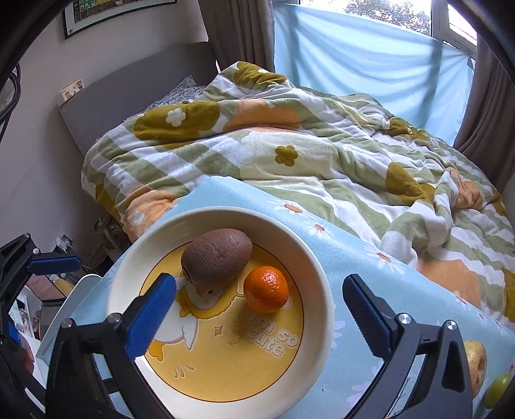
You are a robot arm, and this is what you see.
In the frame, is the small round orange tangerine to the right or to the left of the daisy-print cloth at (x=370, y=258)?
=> left
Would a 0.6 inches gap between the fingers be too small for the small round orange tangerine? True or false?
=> true
